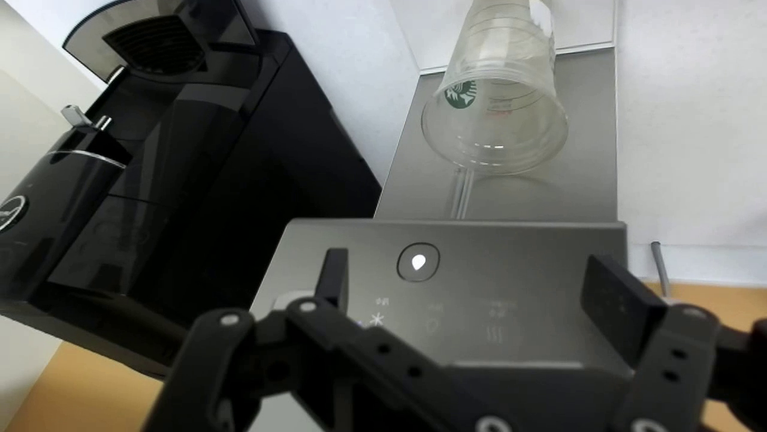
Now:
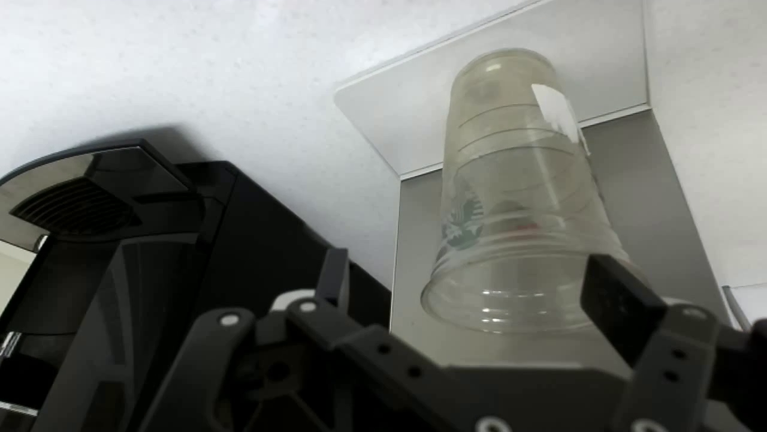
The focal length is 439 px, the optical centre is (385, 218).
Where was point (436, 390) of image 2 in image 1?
on the gripper
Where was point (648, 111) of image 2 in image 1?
[611, 49]
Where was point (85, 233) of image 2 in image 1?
[157, 71]
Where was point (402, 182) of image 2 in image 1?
[421, 77]
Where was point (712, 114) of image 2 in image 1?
[661, 66]
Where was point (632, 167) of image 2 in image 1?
[589, 80]
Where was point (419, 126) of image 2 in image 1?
[445, 26]
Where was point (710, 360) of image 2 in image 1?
on the gripper
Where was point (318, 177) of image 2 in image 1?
[354, 64]
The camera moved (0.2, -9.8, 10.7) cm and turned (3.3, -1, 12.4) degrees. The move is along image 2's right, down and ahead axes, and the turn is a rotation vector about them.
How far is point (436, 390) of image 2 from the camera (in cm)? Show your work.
Match in image 1: it moves with the camera, so can't triangulate
Estimated depth ≈ 7.8 cm
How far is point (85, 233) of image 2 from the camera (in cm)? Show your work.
Match in image 1: (157, 71)
Lens distortion: small
With the camera's turn undone = (157, 71) rotated by (-3.3, 1, -12.4) degrees = (147, 150)
Shift in y = 150 - 233 = -83 px
Pixels from centre = 150 - 218 = -68 px
Depth = (focal length · move down - pixels from centre · move ahead) / shift = (439 · (-9.8) - (-68) · 10.7) / (-83) = (-4302.2 - (-727.6)) / (-83) = -3574.6 / (-83) = 43.1 cm
